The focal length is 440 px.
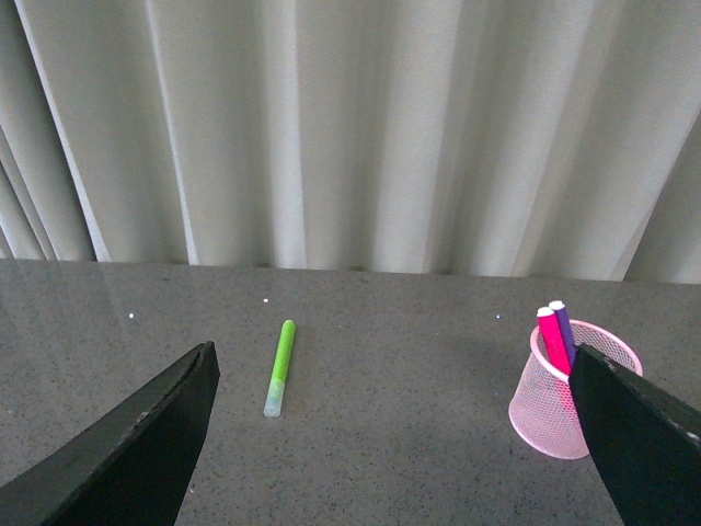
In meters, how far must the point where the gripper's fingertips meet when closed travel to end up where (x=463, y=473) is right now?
0.334

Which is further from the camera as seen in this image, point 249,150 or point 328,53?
point 249,150

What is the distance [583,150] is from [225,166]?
1.614ft

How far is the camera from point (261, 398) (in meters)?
0.443

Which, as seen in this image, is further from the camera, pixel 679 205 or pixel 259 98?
pixel 679 205

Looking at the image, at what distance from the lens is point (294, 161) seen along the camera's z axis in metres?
0.559

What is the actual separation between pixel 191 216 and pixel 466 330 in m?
0.401

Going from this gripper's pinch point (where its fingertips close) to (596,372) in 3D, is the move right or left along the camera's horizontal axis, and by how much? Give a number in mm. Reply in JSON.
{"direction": "right", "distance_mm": 42}

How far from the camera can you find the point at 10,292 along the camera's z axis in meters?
0.578

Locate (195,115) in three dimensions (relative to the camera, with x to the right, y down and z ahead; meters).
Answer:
(-0.191, -0.189, 0.535)

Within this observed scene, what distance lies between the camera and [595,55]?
0.512m

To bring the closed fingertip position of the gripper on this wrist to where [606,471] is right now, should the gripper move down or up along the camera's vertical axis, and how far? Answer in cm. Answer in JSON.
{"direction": "down", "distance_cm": 2.0}

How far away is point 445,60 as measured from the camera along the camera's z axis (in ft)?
1.606

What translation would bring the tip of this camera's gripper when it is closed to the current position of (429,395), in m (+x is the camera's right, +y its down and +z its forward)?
(0.075, 0.111, 0.356)

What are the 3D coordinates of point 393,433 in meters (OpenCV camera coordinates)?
(0.041, 0.156, 0.414)

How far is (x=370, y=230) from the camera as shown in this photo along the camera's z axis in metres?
0.654

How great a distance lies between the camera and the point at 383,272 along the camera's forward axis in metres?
0.671

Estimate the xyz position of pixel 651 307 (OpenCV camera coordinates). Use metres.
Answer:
(0.428, 0.054, 0.616)

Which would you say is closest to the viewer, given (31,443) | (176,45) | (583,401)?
(583,401)

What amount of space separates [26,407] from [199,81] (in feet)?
1.293

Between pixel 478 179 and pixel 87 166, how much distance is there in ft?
1.722

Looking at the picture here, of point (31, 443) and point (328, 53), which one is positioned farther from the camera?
point (328, 53)

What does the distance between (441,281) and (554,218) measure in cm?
19.3

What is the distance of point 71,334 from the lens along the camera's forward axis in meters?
0.512

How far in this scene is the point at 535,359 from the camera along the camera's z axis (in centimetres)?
38.2

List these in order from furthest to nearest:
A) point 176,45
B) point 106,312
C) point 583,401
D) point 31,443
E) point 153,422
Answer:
point 106,312
point 176,45
point 31,443
point 583,401
point 153,422

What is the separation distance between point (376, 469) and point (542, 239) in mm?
448
